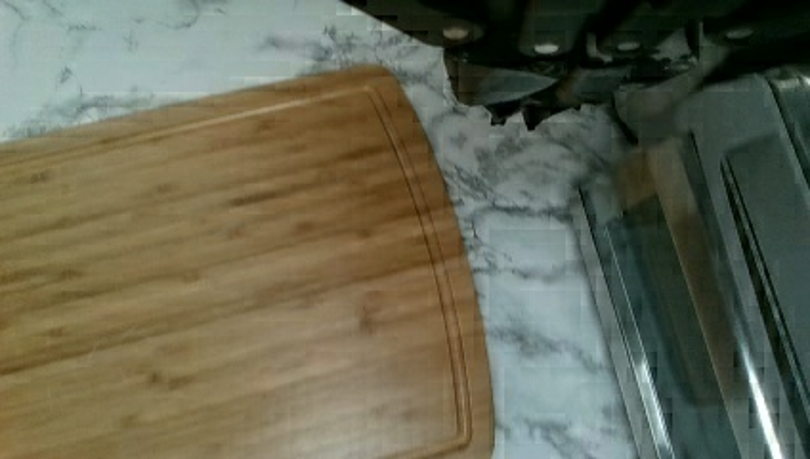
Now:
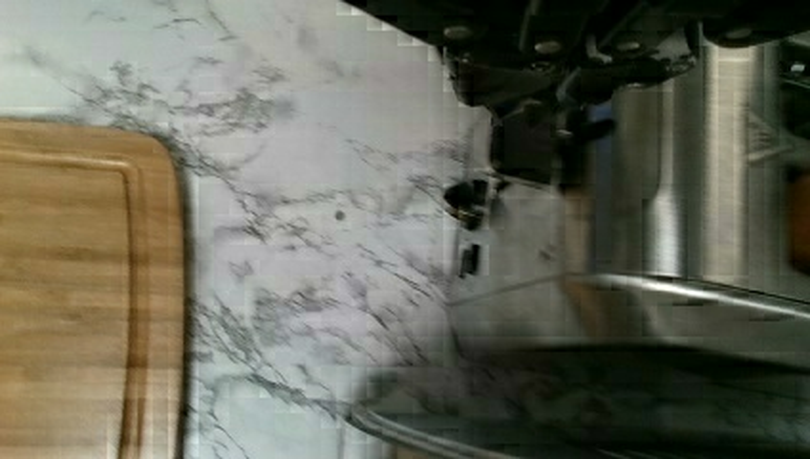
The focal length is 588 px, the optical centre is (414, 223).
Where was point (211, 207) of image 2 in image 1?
[424, 104]
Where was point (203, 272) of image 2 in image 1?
[436, 149]
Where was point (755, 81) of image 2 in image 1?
out of view
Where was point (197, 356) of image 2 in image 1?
[453, 202]
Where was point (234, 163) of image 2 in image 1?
[426, 70]
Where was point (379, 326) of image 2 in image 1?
[566, 150]
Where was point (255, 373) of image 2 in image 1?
[493, 204]
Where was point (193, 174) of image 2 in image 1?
[404, 86]
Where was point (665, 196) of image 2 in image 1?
out of view
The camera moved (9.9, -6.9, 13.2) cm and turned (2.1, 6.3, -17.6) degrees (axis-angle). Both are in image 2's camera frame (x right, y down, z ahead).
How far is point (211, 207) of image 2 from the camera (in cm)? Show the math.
In image 1: (424, 104)
Lens distortion: small
Without the rotation = (424, 104) rotated by (-2.1, -6.3, 17.6) degrees = (392, 125)
Disparity in x = 392 − 211 = 181 px
Pixels from centre = 392 − 414 = -22 px
Depth = (focal length × move right − pixels from centre × move ahead) ÷ disparity = (588 × 9.9 − (-22) × 13.2) ÷ 181 = (5821.2 − (-290.4)) ÷ 181 = 6111.6 ÷ 181 = 33.8 cm
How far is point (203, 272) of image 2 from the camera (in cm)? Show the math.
In image 1: (436, 149)
Lens distortion: small
Without the rotation = (436, 149) rotated by (-2.1, -6.3, 17.6) degrees = (390, 171)
Disparity in x = 390 − 203 = 187 px
Pixels from centre = 390 − 414 = -24 px
Depth = (focal length × move right − pixels from centre × move ahead) ÷ disparity = (588 × 9.9 − (-24) × 13.2) ÷ 187 = (5821.2 − (-316.8)) ÷ 187 = 6138 ÷ 187 = 32.8 cm
